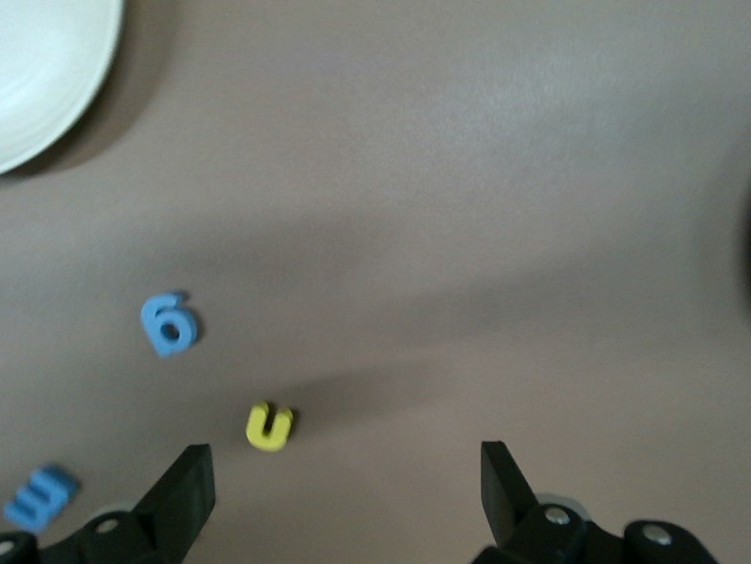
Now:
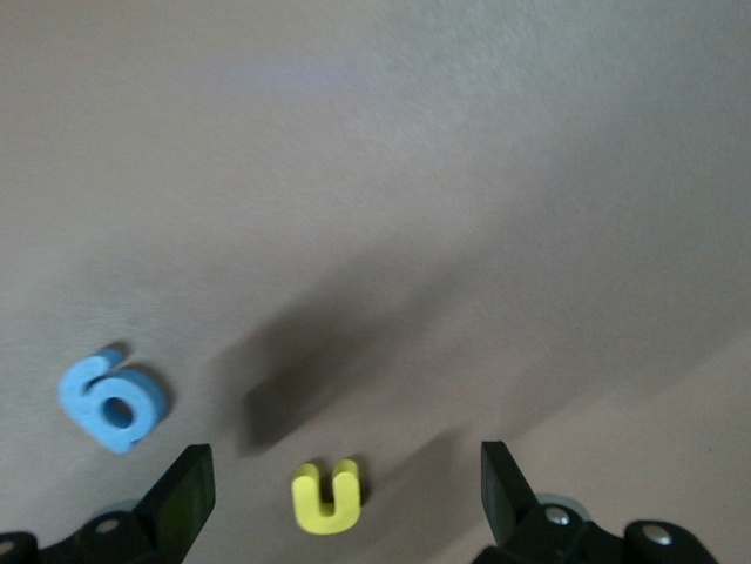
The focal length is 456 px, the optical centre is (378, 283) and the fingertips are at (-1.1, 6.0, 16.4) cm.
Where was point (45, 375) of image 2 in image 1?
[133, 296]
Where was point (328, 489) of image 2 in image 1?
[271, 421]
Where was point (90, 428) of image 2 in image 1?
[151, 338]
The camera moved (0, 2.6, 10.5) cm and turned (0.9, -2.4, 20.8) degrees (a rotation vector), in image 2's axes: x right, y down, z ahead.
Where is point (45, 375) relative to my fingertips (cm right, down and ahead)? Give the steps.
In image 1: (133, 296)
Lens distortion: small
With the camera's turn undone = (133, 296) rotated by (-0.9, 2.4, -20.8) degrees = (178, 384)
Disparity in x = 178 - 45 = 133 px
Pixels from centre = 178 - 378 = -200 px
Depth = (focal length · move right - pixels from centre · move ahead) / disparity = (456 · 0 - (-200) · 10.5) / 133 = (0 - (-2100)) / 133 = 2100 / 133 = 15.8 cm
Right of the camera ≈ -11.7 cm
Down from the camera ≈ 3.2 cm
Offset = (right, down, depth) - fingertips = (-11.7, 3.2, 15.8) - (-1.1, 6.0, 16.4) = (-10.6, -2.8, -0.6) cm
If I closed now, would that point be between the fingertips? no
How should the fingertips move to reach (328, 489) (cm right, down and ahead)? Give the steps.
In image 1: (271, 421)
Lens distortion: small
With the camera's turn undone = (271, 421) rotated by (-0.9, 2.4, -20.8) degrees = (347, 453)
Disparity in y = 453 - 489 = -36 px
Pixels from centre = 453 - 283 = 170 px
Depth = (focal length · move down - pixels from centre · move ahead) / disparity = (456 · 2.6 - 170 · 10.5) / (-36) = (1185.6 - 1785) / (-36) = -599.4 / (-36) = 16.6 cm
Right of the camera = (x - centre x) · depth / focal length = (328 - 378) · 16.6 / 456 = -1.8 cm
Down from the camera = (y - centre y) · depth / focal length = (489 - 283) · 16.6 / 456 = 7.5 cm
Offset = (right, down, depth) - fingertips = (-1.8, 7.5, 16.6) - (-1.1, 6.0, 16.4) = (-0.7, 1.5, 0.2) cm
If I closed now, would that point be between the fingertips? maybe
